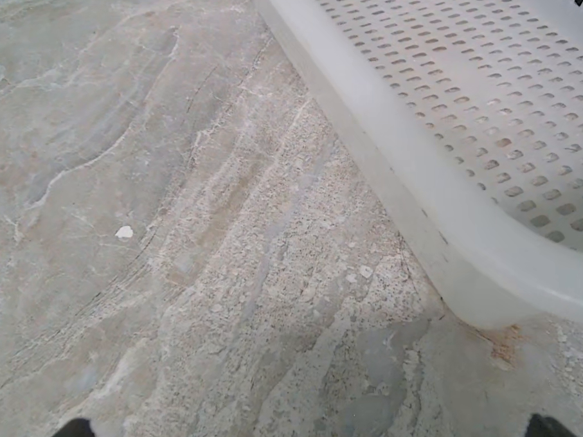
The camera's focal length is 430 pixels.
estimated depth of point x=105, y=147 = 26 cm
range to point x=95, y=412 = 18 cm
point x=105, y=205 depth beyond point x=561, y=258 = 15 cm
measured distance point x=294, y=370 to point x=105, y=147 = 17 cm
